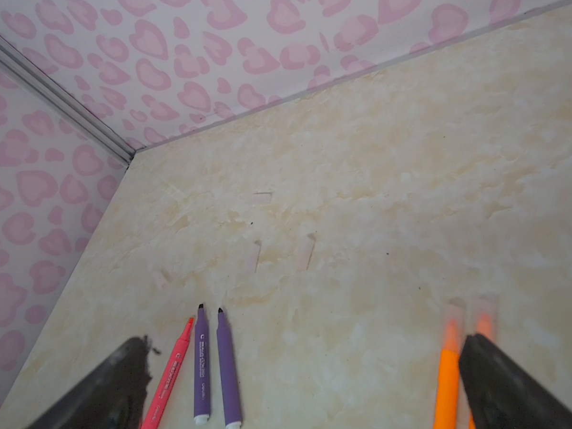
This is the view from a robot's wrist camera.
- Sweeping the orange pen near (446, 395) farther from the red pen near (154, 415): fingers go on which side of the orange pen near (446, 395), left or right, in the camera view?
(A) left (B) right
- A
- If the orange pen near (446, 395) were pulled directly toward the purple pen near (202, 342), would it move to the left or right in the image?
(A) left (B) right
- A
